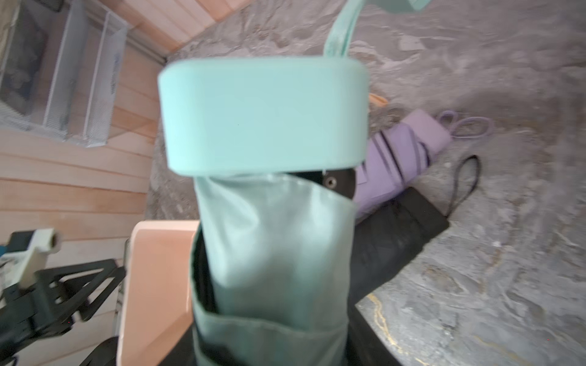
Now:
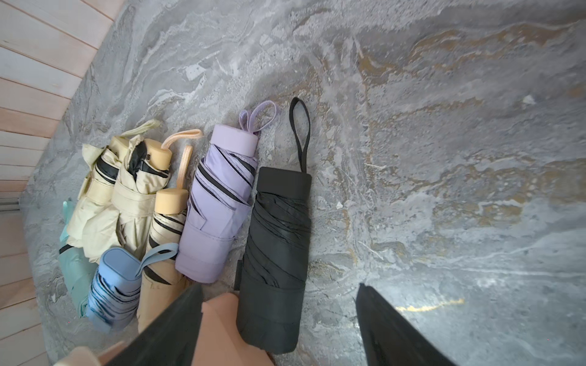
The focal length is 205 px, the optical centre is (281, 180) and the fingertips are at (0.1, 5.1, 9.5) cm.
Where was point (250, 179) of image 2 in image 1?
[422, 172]
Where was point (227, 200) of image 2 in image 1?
[396, 177]
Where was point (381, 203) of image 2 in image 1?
[546, 270]
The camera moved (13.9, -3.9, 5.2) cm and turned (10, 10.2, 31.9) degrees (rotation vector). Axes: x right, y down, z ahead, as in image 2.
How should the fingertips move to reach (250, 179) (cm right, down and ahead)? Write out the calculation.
In image 1: (422, 172)
Lens distortion: small
With the camera's turn undone = (422, 172) rotated by (-10, -10.2, -31.9) degrees = (360, 149)
Disparity in x = 360 - 250 = 110 px
Pixels from centre = 360 - 281 = 79 px
Depth = (focal length × move right - pixels from centre × move ahead) / disparity = (205 × 13.9 - 79 × 5.2) / 110 = (2849.5 - 410.8) / 110 = 2438.7 / 110 = 22.2 cm
Right of the camera = (x - centre x) × depth / focal length = (250 - 281) × 22.2 / 205 = -3.4 cm
Down from the camera = (y - centre y) × depth / focal length = (179 - 180) × 22.2 / 205 = -0.1 cm
Offset = (right, down, depth) - fingertips = (-3.4, -0.1, 22.2) - (0.1, 5.1, 9.5) = (-3.5, -5.2, 12.7) cm
Is that point where the fingertips would close? no
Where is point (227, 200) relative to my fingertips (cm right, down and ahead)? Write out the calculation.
In image 1: (396, 177)
Lens distortion: small
With the camera's turn undone = (396, 177) rotated by (-10, -10.2, -31.9) degrees = (345, 164)
Disparity in x = 345 - 227 = 118 px
Pixels from centre = 345 - 281 = 64 px
Depth = (focal length × move right - pixels from centre × move ahead) / disparity = (205 × 13.9 - 64 × 5.2) / 118 = (2849.5 - 332.8) / 118 = 2516.7 / 118 = 21.3 cm
Right of the camera ≈ -5.7 cm
Down from the camera ≈ 1.9 cm
Offset = (right, down, depth) - fingertips = (-5.7, 1.9, 21.3) - (0.1, 5.1, 9.5) = (-5.8, -3.2, 11.8) cm
Is that point where the fingertips would close? no
